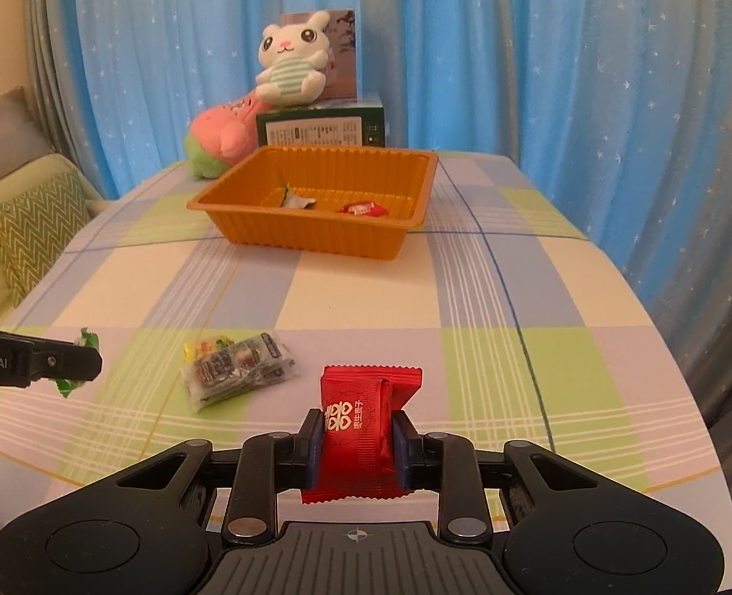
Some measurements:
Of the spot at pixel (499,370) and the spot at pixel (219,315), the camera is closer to the spot at pixel (499,370).
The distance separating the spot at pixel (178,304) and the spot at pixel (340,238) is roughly 18.5 cm.
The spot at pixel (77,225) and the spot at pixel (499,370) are 138.9 cm apart.
